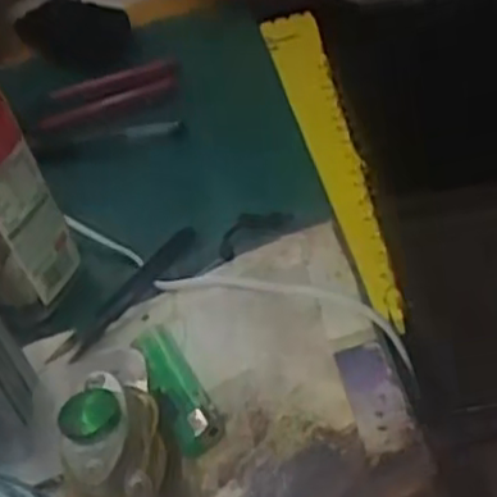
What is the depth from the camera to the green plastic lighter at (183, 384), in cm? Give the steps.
Opposite edges: (147, 329), (210, 448)
Real size parallel to the image plane ≈ 6.0 cm
Size in pixels = √((210 - 147)² + (448 - 329)²) = 135 px
Focal length ≈ 900 px
Distance from the camera = focal length × real size / size in pixels = 900 × 6.0 / 135 = 40.0 cm
